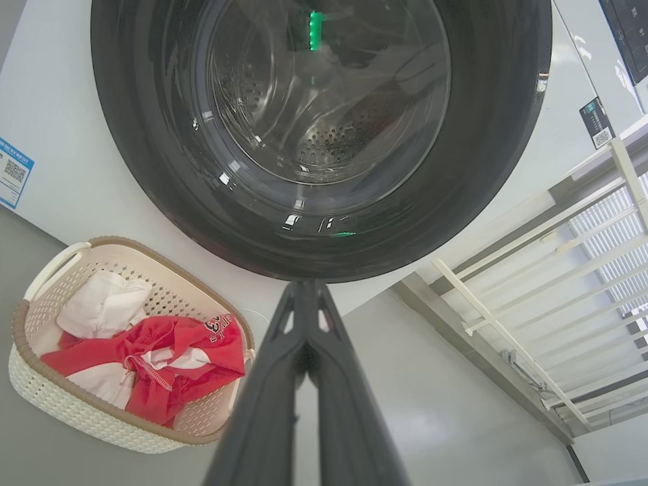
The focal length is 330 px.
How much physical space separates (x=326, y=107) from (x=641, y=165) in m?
1.728

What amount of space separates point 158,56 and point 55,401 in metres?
0.466

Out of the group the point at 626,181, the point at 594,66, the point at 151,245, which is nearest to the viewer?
the point at 594,66

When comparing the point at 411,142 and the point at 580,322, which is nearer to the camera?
the point at 411,142

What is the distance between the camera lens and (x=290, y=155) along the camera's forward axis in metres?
0.530

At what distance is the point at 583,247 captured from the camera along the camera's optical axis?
5.624 ft

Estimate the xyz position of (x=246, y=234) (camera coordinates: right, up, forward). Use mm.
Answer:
(-124, 12, 523)

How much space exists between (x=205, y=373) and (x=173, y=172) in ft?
1.011

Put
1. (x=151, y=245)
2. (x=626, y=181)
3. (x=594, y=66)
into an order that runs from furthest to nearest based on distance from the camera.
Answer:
1. (x=626, y=181)
2. (x=151, y=245)
3. (x=594, y=66)

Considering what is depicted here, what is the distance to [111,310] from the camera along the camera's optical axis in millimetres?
516

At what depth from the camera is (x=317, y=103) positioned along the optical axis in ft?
1.612

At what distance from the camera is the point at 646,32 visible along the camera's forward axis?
407 millimetres

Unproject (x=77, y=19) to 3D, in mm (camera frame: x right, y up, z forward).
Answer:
(-331, 303, 420)

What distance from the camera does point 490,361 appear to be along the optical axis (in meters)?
1.988

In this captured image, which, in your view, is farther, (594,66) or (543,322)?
(543,322)

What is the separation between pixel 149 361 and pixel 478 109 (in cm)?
53.1

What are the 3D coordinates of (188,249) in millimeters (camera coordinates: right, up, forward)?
(-250, -13, 597)

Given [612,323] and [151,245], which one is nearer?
[151,245]

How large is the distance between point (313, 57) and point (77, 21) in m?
0.323

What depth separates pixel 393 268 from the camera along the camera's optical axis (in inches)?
19.57

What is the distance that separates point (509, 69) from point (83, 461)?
74.1 cm

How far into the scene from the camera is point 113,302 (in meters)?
0.520

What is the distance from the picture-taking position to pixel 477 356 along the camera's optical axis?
1.976 m
